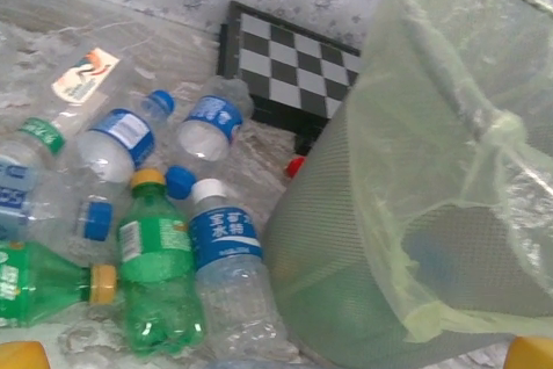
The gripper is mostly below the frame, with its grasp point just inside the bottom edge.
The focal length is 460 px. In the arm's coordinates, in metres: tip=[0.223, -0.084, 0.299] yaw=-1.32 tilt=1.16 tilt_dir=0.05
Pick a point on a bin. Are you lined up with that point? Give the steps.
Bin: pixel (436, 195)
Going straight down, the gripper lands: below the image
Error right in the image ~ 0.098 m
Error up in the image ~ 0.101 m
Image right, in the arm's axes = (cos(yaw), sin(yaw)) = (cos(-1.32), sin(-1.32)) = (0.248, -0.969)
Image up, in the arm's axes = (-sin(yaw), cos(yaw)) = (0.969, 0.248)
Move = error right * image right + error up * image up = 0.098 * (0.248, -0.969) + 0.101 * (0.969, 0.248) = (0.122, -0.070) m
Goal = tip + move = (0.223, -0.084) + (0.122, -0.070) = (0.345, -0.154) m
Distance to move = sqrt(0.122**2 + (-0.070)**2) = 0.141 m
Lined up (within 0.02 m)? 0.141 >= 0.02, so no
